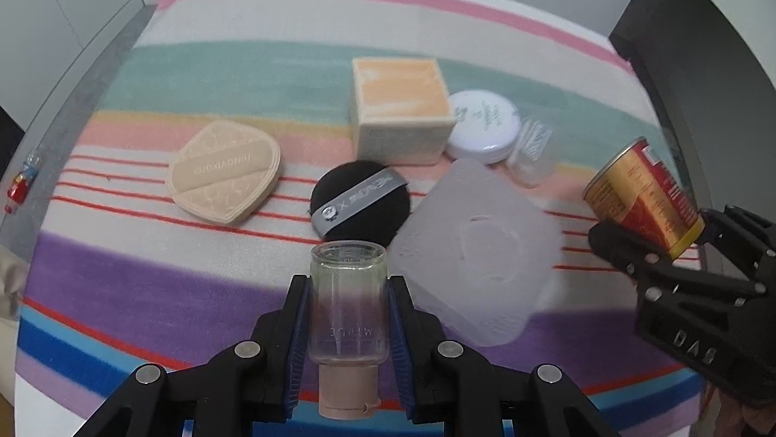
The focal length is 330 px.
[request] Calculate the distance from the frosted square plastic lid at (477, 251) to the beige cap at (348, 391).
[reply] About 94 millimetres.
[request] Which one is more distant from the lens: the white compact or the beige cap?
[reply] The white compact.
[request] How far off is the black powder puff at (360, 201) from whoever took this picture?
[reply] About 175 millimetres.
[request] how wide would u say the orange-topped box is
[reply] About 53 millimetres.
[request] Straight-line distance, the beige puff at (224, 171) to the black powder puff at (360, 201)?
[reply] About 78 millimetres.
